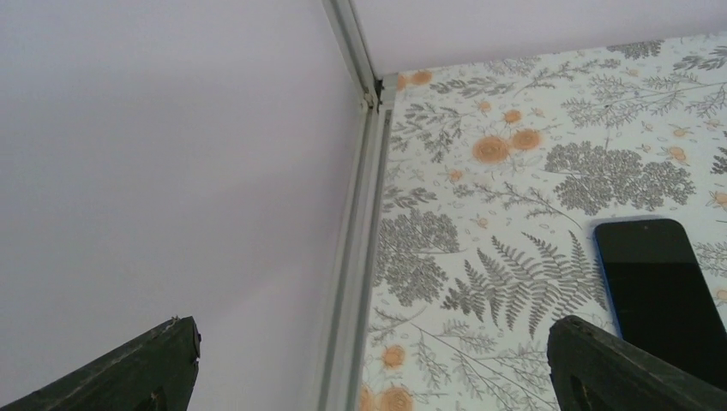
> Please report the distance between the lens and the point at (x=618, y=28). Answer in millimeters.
Estimated at 448 millimeters.
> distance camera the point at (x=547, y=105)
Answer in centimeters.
The point at (x=547, y=105) sits about 43.8 centimeters away.
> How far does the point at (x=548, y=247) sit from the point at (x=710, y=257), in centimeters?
I'd say 12.6 centimeters.
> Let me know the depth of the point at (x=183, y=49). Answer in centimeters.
The depth is 22.6 centimeters.
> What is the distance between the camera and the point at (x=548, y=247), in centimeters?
Roughly 35.6 centimeters.
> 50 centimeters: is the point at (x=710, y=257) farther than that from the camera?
No.
